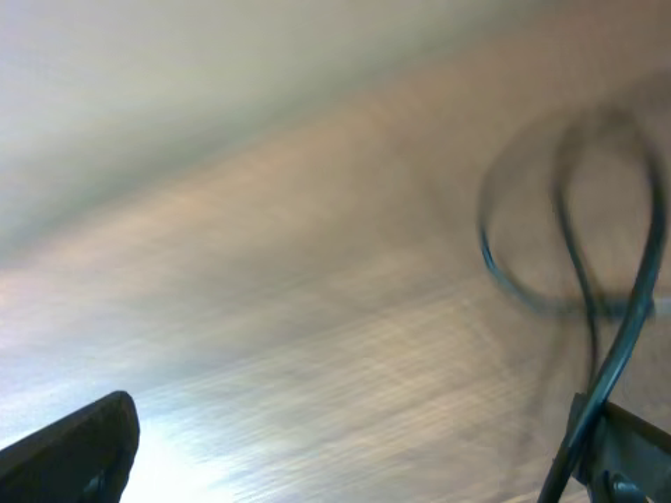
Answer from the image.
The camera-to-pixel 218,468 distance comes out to 21 centimeters.
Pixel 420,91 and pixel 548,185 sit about 9 centimeters from each other.
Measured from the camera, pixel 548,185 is 23 centimeters away.
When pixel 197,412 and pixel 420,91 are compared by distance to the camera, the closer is pixel 197,412.
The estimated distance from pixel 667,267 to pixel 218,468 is 23 centimeters.
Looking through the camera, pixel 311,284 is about 24 centimeters away.
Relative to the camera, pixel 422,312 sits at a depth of 22 centimeters.
